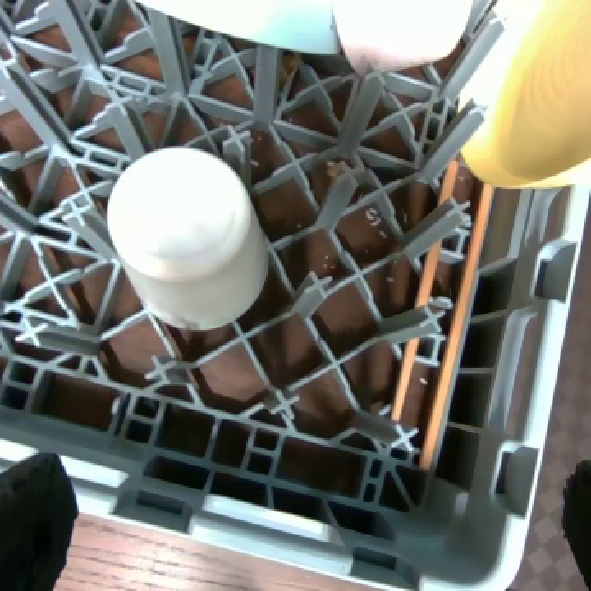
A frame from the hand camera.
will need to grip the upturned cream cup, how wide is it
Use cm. 5.6 centimetres
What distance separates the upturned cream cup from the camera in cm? 21.0 centimetres
